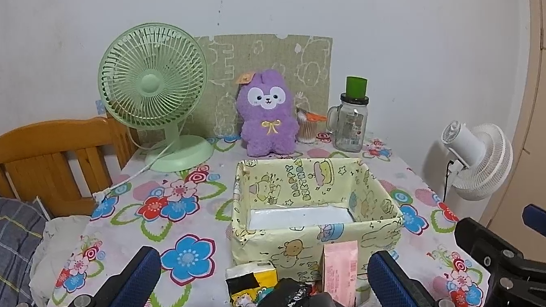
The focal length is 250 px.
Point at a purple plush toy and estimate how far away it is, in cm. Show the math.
Pixel: (265, 102)
Edge pixels: (242, 117), (293, 109)
Size in the image = √((293 − 242)² + (117 − 109)²) = 52 px
Physical size ≈ 12.4 cm
Depth = focal length × physical size ÷ size in the image = 250 × 12.4 ÷ 52 = 59.6 cm
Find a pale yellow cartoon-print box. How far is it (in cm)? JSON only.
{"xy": [265, 183], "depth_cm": 38.3}
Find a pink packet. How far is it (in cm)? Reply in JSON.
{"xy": [340, 257], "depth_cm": 25.1}
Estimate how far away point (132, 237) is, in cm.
36.0
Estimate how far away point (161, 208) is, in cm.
43.2
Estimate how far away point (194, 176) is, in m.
0.526
